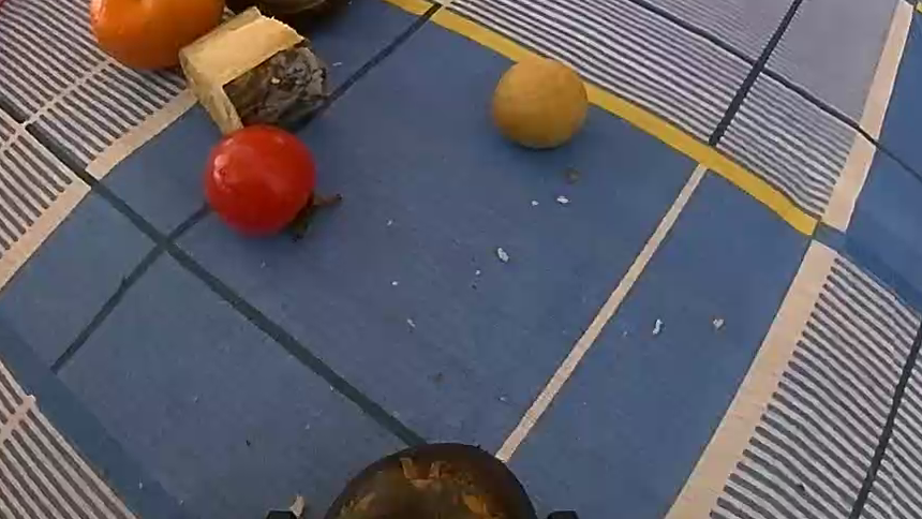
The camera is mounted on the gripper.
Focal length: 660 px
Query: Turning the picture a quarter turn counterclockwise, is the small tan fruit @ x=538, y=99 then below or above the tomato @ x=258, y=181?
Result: Above.
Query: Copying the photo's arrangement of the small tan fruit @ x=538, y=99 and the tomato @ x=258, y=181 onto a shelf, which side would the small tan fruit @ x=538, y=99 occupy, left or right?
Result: Right.
